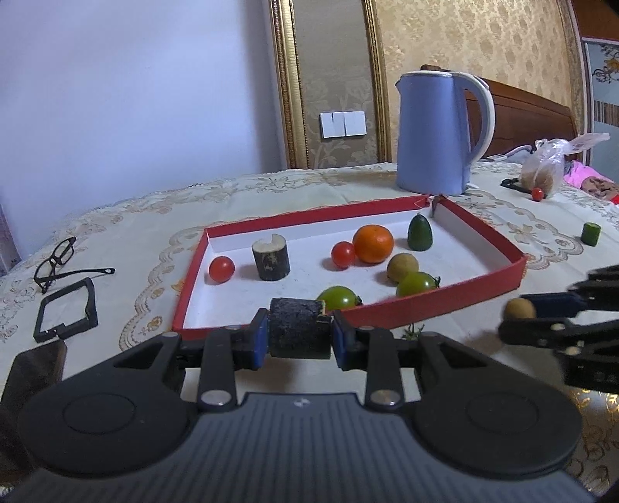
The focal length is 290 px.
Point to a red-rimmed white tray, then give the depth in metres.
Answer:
(390, 308), 0.192 metres

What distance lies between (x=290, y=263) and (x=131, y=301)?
0.184 meters

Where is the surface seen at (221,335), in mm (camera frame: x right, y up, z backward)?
(-27, -31, -92)

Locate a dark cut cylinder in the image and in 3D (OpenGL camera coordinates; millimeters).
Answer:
(270, 260), at (-29, -15, -275)

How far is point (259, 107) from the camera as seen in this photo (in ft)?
3.063

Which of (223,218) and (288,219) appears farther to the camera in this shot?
(223,218)

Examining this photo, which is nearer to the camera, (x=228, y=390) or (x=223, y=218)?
(x=228, y=390)

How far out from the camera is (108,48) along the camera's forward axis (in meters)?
0.660

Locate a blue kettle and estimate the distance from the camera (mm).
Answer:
(441, 132), 436 mm

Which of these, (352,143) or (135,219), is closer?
(135,219)

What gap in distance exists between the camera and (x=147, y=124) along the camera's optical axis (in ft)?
2.726

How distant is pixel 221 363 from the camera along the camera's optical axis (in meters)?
0.075

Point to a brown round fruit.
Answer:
(402,267)

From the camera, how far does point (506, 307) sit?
0.509ft

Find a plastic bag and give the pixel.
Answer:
(549,169)

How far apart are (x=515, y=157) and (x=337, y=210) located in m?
1.338

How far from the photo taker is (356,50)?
0.857 meters

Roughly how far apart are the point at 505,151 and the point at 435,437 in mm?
1614

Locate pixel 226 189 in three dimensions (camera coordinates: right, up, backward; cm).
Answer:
(-16.9, 12.6, -63.2)

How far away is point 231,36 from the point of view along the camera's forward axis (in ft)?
2.606

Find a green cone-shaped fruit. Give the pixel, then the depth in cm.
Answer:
[419, 232], 30.4 cm

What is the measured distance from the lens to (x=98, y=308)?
264 millimetres
